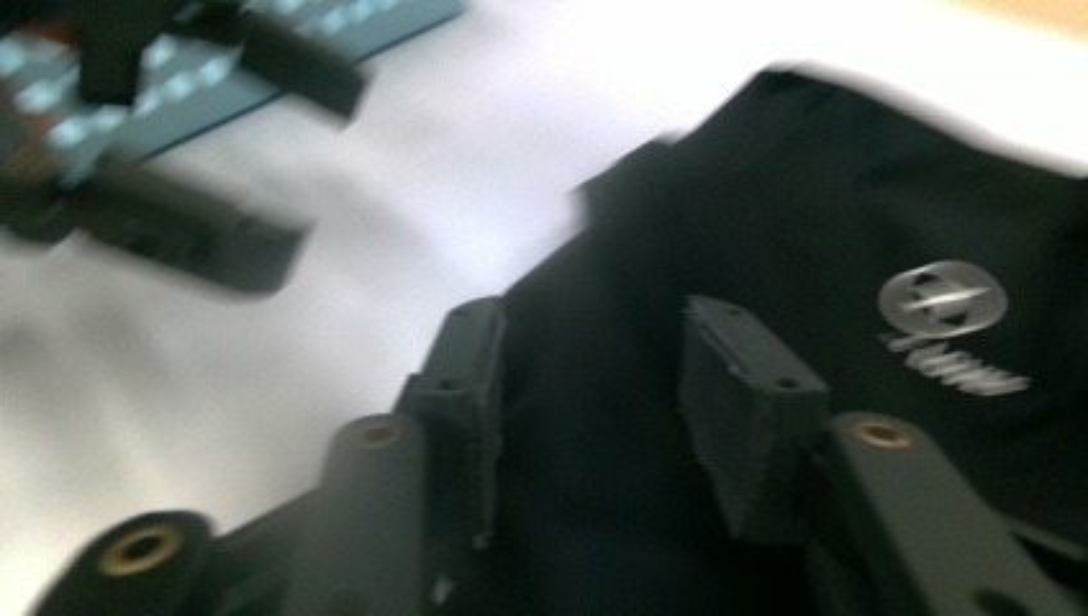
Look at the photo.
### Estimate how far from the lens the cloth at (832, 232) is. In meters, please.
That's 0.186 m.

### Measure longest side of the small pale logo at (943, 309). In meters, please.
It comes to about 0.037 m.

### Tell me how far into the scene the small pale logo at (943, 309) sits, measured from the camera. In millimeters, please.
I'd say 164 mm.

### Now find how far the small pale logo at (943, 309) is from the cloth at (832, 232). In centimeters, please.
approx 4.0 cm

